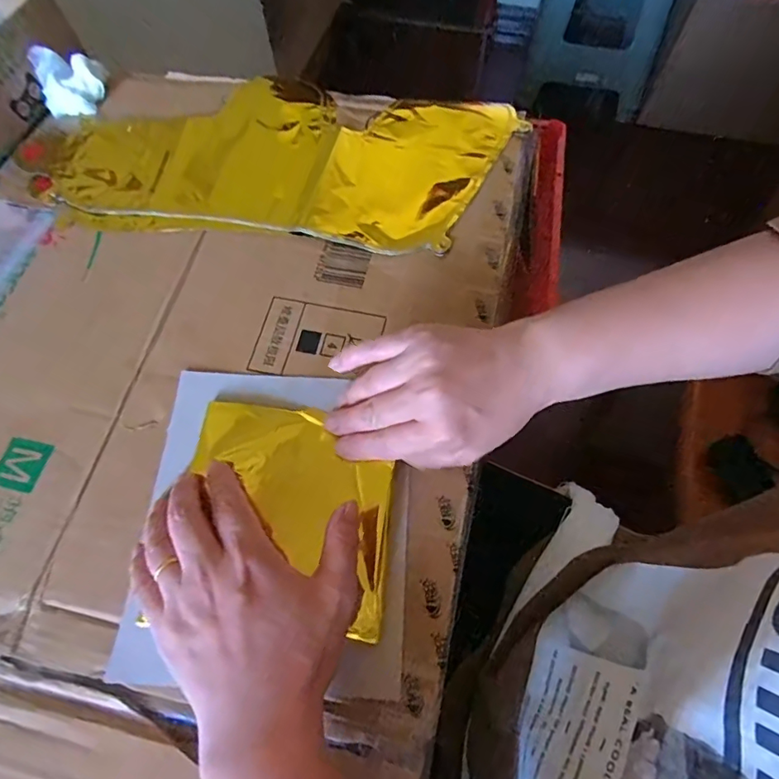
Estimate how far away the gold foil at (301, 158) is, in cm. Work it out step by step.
Edge pixels: (27, 145), (482, 183)
True size ≈ 40.7 cm
Size in the image = √((482 − 27)² + (183 − 145)²) = 457 px
Focal length ≈ 490 px
Depth = focal length × true size ÷ size in the image = 490 × 40.7 ÷ 457 = 43.6 cm
